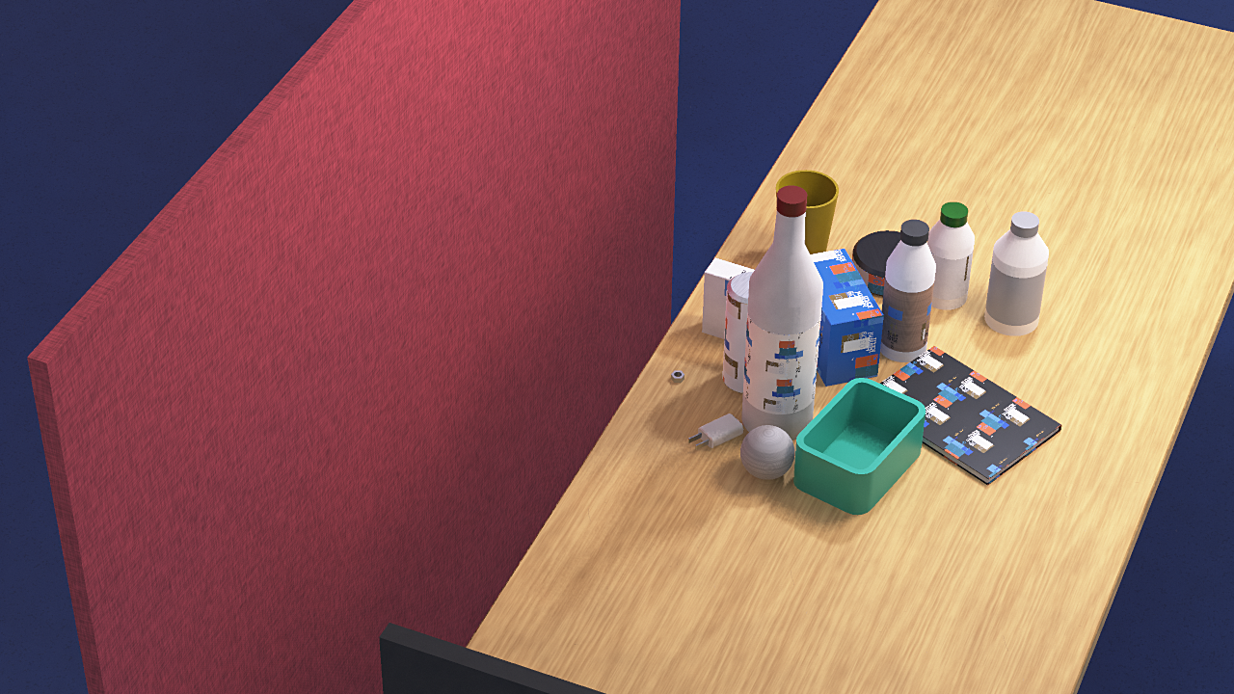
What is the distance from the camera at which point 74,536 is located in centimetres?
244.2

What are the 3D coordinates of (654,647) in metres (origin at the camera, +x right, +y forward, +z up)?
(0.036, 2.551, -0.292)

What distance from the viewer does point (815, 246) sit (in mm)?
2957

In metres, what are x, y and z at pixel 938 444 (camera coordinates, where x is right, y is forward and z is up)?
(0.339, 2.760, -0.103)

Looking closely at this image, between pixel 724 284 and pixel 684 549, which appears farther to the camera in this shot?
pixel 724 284

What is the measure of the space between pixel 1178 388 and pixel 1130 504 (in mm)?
197

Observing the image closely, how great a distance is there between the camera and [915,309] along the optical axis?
111.22 inches

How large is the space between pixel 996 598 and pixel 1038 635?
0.06 m

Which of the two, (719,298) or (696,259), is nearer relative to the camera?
(719,298)

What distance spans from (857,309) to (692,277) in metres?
1.58

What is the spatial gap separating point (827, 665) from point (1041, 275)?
22.49 inches

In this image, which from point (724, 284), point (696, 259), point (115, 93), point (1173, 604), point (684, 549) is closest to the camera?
point (684, 549)

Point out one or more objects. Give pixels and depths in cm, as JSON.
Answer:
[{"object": "book", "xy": [971, 415], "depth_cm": 279.4}, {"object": "ball", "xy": [767, 452], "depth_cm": 269.2}]

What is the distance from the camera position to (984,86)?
128.86 inches

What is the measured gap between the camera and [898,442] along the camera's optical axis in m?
2.69

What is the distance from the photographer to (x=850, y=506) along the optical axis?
8.815 feet

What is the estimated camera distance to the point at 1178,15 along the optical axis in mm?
4984

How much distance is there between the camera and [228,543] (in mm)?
2761
